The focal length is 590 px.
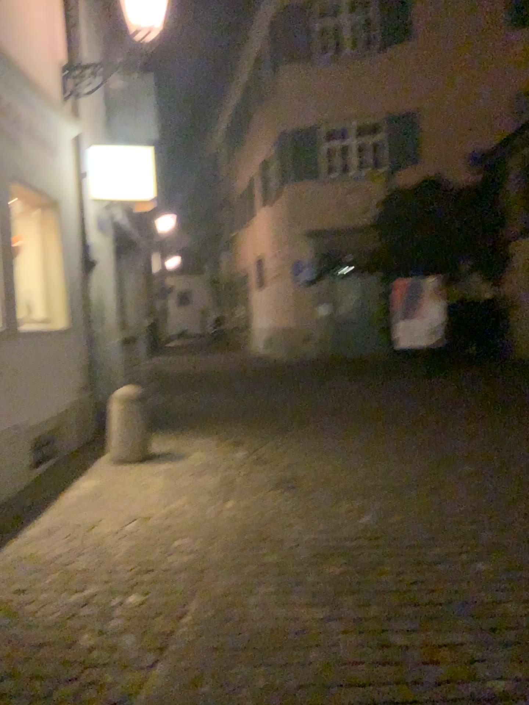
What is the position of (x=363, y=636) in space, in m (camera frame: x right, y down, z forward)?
(0.44, 1.28, 2.59)

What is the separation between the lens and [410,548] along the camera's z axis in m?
3.53

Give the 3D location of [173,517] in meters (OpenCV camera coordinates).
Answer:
(-0.63, 1.21, 4.10)

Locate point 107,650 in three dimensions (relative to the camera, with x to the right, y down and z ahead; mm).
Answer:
(-663, 1299, 2498)

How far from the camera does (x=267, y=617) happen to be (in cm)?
275

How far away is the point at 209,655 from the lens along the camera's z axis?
2.45 metres

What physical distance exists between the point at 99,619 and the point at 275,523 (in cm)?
149

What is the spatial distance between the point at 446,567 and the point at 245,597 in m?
1.16

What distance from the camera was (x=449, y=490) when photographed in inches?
183

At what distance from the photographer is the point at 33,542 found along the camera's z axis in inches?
145

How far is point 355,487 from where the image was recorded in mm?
4711

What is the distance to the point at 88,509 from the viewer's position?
4.30m

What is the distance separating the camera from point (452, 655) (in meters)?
2.44

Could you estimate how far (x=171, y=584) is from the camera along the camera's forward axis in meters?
3.09
